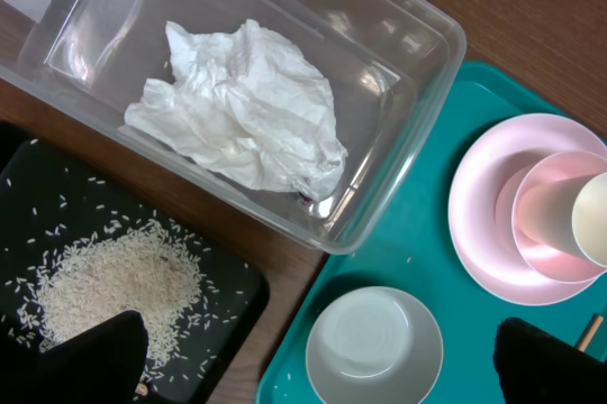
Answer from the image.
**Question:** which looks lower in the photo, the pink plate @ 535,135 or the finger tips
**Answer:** The finger tips

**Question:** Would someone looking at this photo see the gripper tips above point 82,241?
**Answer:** No

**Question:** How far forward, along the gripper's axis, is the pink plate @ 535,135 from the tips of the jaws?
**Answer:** ~285 millimetres

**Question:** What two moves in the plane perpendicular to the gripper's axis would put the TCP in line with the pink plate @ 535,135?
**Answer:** Right: 213 millimetres and down: 26 millimetres

